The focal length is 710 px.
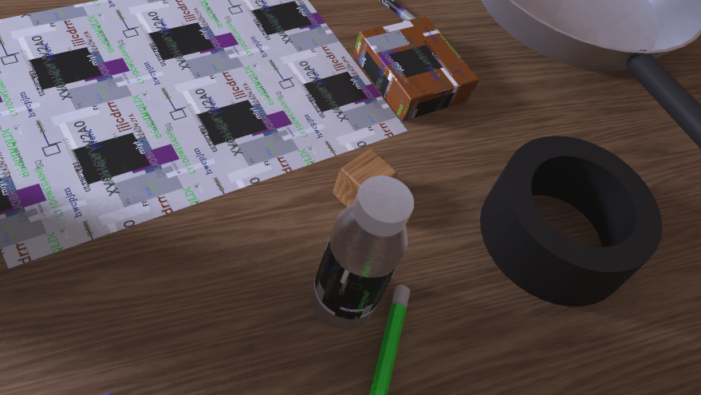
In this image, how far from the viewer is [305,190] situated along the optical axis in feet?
1.648

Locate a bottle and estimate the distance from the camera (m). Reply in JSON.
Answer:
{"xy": [362, 253], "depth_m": 0.380}

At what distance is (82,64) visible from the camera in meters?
0.527

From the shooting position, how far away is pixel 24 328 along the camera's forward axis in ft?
1.325

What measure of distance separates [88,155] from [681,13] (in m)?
0.559

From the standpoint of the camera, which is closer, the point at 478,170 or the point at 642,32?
the point at 478,170

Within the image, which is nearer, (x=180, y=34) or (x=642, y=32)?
(x=180, y=34)

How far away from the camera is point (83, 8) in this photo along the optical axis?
56.0 centimetres

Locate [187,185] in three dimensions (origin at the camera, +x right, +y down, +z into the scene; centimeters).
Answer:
(-11.0, -0.8, 48.4)

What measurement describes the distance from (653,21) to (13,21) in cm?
58.2

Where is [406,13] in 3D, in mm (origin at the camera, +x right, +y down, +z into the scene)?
(49, -162, 628)

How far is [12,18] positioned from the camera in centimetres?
53.8

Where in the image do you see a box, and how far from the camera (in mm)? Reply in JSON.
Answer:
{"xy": [415, 67], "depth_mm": 563}

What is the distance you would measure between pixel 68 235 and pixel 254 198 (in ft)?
0.397

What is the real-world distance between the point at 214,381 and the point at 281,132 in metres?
0.197

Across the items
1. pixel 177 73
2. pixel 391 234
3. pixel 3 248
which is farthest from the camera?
pixel 177 73

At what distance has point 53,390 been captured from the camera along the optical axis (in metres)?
0.388

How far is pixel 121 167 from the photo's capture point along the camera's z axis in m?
0.481

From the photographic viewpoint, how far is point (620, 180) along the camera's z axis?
0.505 meters
